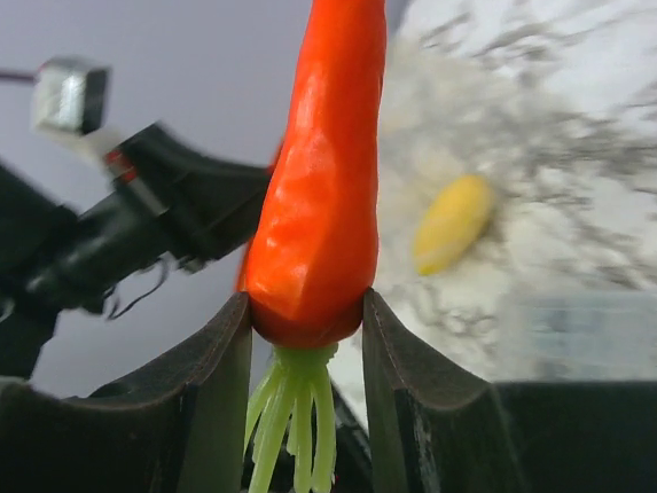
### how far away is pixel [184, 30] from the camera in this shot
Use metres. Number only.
0.648

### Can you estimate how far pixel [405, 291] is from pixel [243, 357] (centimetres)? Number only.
47.5

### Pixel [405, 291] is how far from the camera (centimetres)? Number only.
57.0

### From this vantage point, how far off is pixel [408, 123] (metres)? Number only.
0.634

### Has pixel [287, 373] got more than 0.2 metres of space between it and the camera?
no

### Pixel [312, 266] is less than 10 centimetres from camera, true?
no

